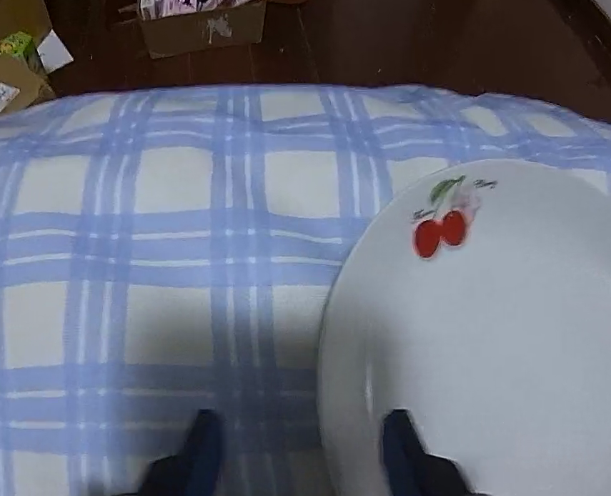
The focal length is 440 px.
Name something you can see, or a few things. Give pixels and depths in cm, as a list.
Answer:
- blue-and-white checked tablecloth (24, 286): 13.2 cm
- white cherry-printed ceramic plate (510, 358): 15.5 cm

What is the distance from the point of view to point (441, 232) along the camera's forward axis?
0.167 metres

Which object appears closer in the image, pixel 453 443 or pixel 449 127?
pixel 453 443

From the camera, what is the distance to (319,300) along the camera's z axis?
0.152 meters

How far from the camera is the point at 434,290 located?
0.162 metres

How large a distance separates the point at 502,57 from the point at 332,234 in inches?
42.85

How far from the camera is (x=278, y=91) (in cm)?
20.8

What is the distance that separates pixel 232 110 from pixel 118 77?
70.1cm

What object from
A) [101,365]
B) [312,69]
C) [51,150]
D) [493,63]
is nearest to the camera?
[101,365]

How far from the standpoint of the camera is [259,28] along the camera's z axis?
0.786 meters

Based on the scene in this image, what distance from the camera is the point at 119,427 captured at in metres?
0.115

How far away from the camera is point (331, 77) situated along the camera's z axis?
0.819m

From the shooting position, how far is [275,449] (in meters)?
0.126

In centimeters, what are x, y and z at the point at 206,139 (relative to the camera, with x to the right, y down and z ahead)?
(-3.9, -4.5, 17.1)

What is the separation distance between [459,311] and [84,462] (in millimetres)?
142

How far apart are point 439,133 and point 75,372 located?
175 mm

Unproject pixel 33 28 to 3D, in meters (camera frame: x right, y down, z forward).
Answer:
(-0.565, -0.489, 0.720)

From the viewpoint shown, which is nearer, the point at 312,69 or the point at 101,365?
the point at 101,365
